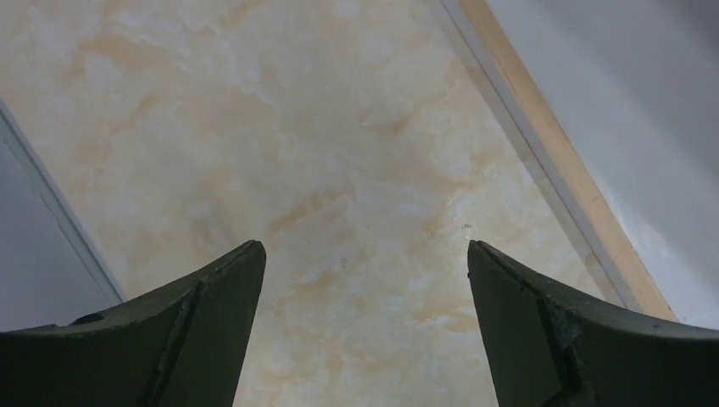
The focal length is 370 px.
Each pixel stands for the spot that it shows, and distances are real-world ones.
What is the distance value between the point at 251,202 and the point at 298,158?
0.154ft

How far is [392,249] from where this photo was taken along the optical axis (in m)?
0.255

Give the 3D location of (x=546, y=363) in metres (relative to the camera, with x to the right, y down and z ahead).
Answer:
(0.042, 0.037, 0.085)

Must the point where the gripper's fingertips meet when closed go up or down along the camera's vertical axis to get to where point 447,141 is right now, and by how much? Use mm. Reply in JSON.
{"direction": "up", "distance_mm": 61}

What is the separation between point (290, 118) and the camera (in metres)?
0.253

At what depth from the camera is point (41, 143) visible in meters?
0.271

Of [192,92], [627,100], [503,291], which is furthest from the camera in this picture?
[192,92]

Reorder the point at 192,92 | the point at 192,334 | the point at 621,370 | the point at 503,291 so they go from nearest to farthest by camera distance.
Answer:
the point at 621,370, the point at 192,334, the point at 503,291, the point at 192,92

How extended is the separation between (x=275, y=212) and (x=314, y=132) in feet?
0.205

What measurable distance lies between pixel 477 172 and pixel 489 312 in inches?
5.47

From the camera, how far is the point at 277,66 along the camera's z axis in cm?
25.0

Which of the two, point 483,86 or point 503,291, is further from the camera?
point 483,86

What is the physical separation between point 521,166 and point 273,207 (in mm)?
172

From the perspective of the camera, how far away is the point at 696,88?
228 mm

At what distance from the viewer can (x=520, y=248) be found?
247 millimetres

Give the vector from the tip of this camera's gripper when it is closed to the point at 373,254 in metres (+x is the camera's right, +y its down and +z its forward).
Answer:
(0.005, 0.016, 0.107)

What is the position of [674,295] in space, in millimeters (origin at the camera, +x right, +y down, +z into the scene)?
(206, 61, 241)

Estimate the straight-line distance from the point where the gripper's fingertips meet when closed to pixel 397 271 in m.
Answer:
0.113

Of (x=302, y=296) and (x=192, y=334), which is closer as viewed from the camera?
(x=192, y=334)

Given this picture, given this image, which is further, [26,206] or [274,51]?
[26,206]

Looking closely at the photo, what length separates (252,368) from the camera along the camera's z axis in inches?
10.75

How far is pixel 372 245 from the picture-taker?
25.6 centimetres

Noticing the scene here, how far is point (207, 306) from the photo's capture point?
0.313 feet

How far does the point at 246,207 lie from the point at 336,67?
0.380ft

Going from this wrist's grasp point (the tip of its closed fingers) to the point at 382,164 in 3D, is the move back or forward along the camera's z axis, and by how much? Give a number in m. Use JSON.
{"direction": "forward", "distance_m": 0.101}

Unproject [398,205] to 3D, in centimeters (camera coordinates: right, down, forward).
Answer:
(2.2, 0.1, 25.2)

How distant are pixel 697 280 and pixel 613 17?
7.07 inches
